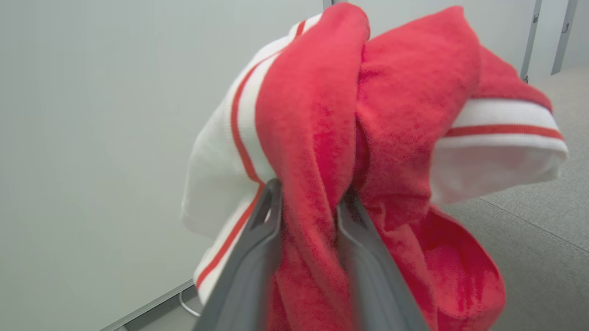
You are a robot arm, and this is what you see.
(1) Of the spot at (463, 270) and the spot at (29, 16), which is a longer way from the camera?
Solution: spot at (29, 16)
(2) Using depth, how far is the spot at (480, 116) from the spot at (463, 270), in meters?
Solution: 0.076
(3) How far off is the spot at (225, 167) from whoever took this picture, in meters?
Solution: 0.113
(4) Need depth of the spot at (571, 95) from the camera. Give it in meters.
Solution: 0.614
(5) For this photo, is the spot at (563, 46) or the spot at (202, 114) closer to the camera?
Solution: spot at (202, 114)
